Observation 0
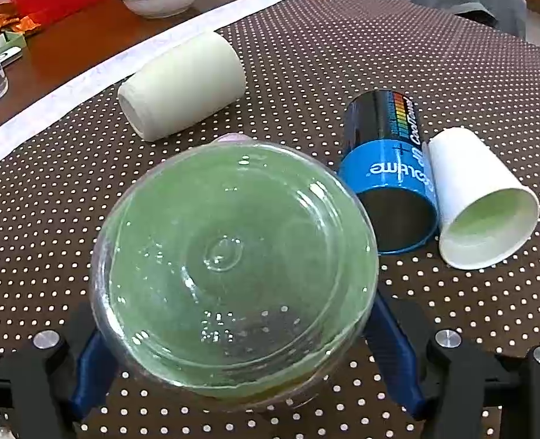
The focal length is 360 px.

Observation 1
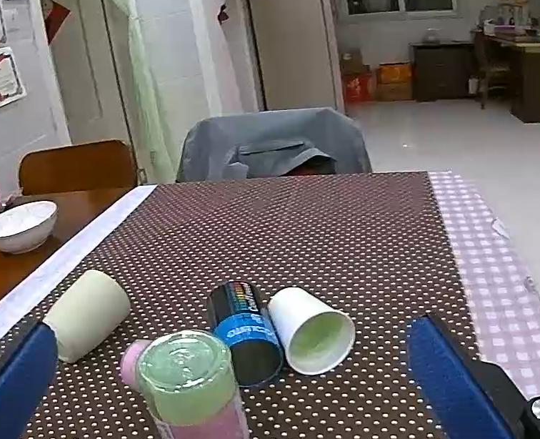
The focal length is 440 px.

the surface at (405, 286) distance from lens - 53 cm
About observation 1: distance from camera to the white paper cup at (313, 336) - 43 cm
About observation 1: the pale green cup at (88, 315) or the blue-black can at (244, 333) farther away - the pale green cup
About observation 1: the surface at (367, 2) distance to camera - 444 cm
